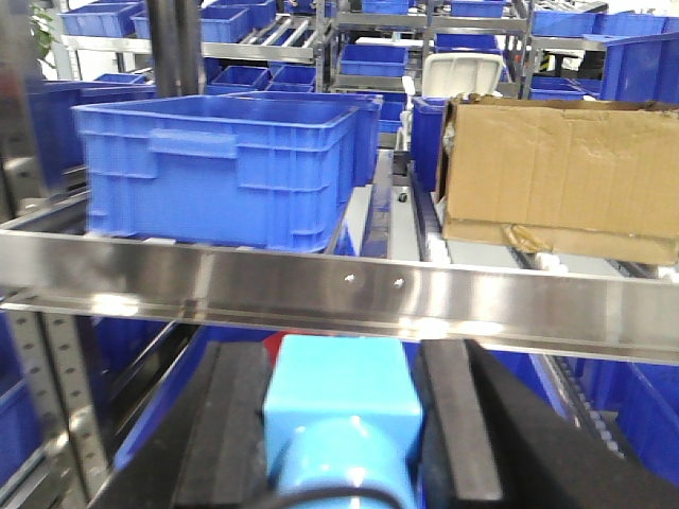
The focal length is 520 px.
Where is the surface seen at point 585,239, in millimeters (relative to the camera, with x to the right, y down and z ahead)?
(328, 3, 699)

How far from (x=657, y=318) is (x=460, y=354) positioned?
23.22 inches

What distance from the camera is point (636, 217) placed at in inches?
26.48

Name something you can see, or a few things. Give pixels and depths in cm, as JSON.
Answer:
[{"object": "block", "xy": [342, 391], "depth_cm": 9.4}, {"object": "cardboard box", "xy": [562, 175], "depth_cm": 68.2}]

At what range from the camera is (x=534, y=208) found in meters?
0.706

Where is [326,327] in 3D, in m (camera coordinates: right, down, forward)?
(-0.012, 0.107, 0.619)

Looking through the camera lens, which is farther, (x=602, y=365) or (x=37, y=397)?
(x=602, y=365)

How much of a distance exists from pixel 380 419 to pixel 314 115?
39.32 inches

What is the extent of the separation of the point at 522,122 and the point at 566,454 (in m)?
0.659

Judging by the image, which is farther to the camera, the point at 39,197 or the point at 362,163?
the point at 362,163

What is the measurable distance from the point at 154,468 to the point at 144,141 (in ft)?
2.000

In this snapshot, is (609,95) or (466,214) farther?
(609,95)

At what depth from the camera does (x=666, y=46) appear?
1.008 meters

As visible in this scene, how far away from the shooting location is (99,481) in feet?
2.940

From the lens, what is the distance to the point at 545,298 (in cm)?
58.8

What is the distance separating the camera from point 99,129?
2.112ft

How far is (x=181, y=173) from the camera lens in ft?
2.128

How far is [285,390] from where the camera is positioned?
94mm
